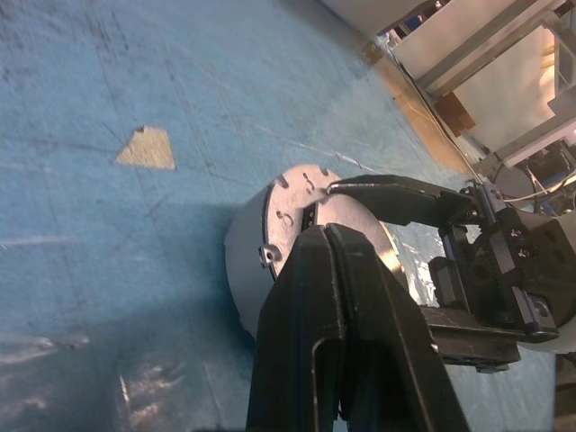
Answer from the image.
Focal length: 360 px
**Can you measure pixel (x=157, y=376) to pixel (x=511, y=304)?
[A] 13.8 cm [B] 7.0 cm**
A

**Give me the depth of pixel (x=177, y=398).
[A] 6.8 cm [B] 11.1 cm [C] 29.3 cm [D] 18.0 cm**
B

**For pixel (x=511, y=304) and pixel (x=277, y=296), whose distance to the camera is larger?
[A] pixel (x=277, y=296) [B] pixel (x=511, y=304)**
B

**Who's farther from the camera here, pixel (x=157, y=376) or pixel (x=459, y=86)?
[A] pixel (x=157, y=376) [B] pixel (x=459, y=86)**
B

**Find the real distance, not the image one, between pixel (x=477, y=67) and pixel (x=177, y=398).
[A] 105.5 cm [B] 50.3 cm [C] 221.2 cm**
A

**Estimate the distance from the camera to pixel (x=477, y=67).
[A] 91.3 cm [B] 41.9 cm**
A

